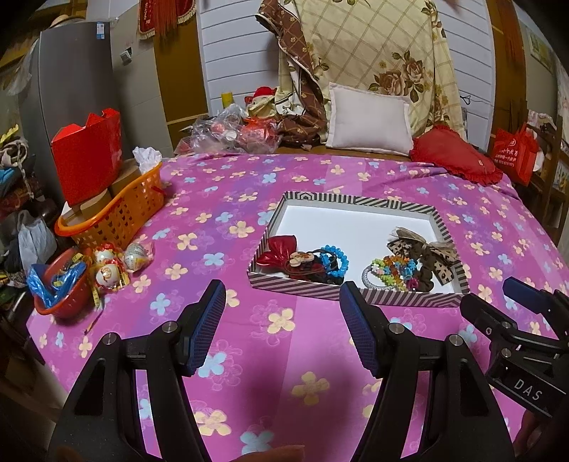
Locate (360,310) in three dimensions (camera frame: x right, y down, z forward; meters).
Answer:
(0.035, 0.035, 0.089)

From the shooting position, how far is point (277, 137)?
909 mm

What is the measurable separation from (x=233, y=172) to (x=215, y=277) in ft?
1.397

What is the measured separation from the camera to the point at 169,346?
6.3cm

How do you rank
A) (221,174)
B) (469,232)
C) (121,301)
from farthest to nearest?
(221,174) → (469,232) → (121,301)

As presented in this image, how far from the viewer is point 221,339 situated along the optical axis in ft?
0.828

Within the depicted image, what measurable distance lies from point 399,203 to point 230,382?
1.408 feet

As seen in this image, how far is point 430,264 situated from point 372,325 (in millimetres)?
286

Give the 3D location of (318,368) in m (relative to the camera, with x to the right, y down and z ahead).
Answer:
(0.043, 0.157, 0.215)

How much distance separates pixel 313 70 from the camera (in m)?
0.795

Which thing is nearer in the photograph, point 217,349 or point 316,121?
point 217,349

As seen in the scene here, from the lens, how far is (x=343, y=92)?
34.87 inches

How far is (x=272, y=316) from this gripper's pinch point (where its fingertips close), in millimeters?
167

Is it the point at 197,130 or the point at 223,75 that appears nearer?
the point at 197,130

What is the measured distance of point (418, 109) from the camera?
32.14 inches

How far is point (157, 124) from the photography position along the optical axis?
1.217m

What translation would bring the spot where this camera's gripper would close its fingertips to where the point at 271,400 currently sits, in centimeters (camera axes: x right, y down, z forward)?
(-1.0, 14.9, 5.8)

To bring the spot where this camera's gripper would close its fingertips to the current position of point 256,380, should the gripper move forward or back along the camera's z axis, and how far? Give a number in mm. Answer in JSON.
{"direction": "forward", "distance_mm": 78}

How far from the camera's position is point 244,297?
1.001 ft

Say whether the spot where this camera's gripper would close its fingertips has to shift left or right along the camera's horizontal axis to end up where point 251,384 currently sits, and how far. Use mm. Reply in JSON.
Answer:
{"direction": "left", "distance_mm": 33}

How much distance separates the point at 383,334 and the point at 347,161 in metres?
0.666

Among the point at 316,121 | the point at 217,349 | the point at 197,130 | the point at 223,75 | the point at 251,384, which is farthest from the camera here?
the point at 223,75

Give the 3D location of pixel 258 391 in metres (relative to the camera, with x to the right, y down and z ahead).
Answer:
(-0.026, 0.179, 0.198)

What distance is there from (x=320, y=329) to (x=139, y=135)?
1749mm

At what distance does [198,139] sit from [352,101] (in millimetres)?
722

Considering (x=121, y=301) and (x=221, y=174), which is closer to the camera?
(x=121, y=301)

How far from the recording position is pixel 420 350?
6.2 centimetres
